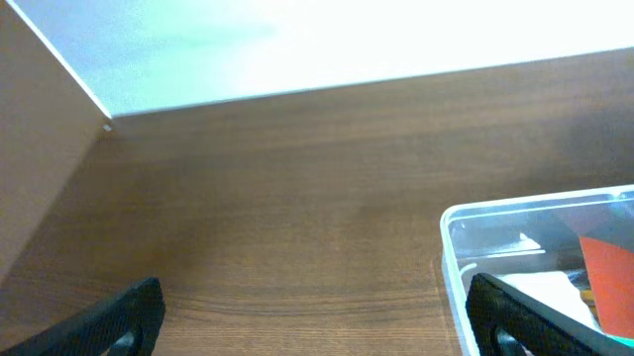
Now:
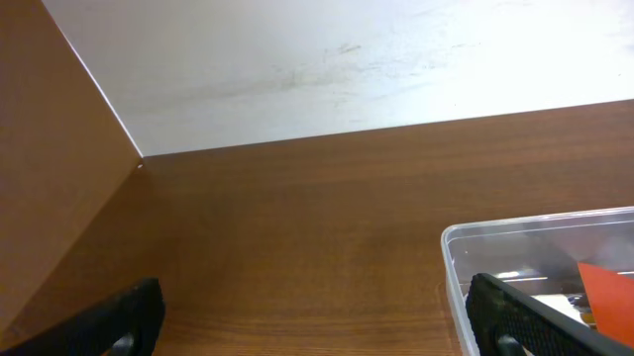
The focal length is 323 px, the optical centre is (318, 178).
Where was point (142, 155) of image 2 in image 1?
[109, 115]
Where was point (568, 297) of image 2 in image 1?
[567, 274]
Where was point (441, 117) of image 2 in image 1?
[437, 67]
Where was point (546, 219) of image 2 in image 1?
[556, 197]
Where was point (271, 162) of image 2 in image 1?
[252, 122]
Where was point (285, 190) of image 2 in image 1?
[269, 154]
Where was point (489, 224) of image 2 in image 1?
[494, 204]
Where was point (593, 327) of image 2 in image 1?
[592, 307]
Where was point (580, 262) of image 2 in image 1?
[581, 236]
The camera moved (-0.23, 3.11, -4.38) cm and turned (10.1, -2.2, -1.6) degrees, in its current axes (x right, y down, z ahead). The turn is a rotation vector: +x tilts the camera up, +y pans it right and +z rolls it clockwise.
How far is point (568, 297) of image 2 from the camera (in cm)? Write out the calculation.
In image 1: (567, 274)
Lens distortion: small
Corrected for the turn = (567, 274) rotated by (-10.1, 2.2, 1.6) degrees = (604, 353)
Parallax in y = 353 - 297 = 56 px
Pixels from centre = 353 - 178 = 175 px
Depth = (focal length × move down - pixels from centre × move ahead) / parallax = (323 × 3.11 - 175 × (-4.38)) / 56 = (1004.53 - (-766.5)) / 56 = 1771.03 / 56 = 31.6 cm
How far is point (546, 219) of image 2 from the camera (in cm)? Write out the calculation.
In image 1: (556, 197)
Lens distortion: small
Corrected for the turn = (556, 197) rotated by (-10.1, 2.2, 1.6) degrees = (582, 264)
Parallax in y = 264 - 219 = 45 px
Pixels from centre = 264 - 178 = 86 px
Depth = (focal length × move down - pixels from centre × move ahead) / parallax = (323 × 3.11 - 86 × (-4.38)) / 45 = (1004.53 - (-376.68)) / 45 = 1381.21 / 45 = 30.7 cm
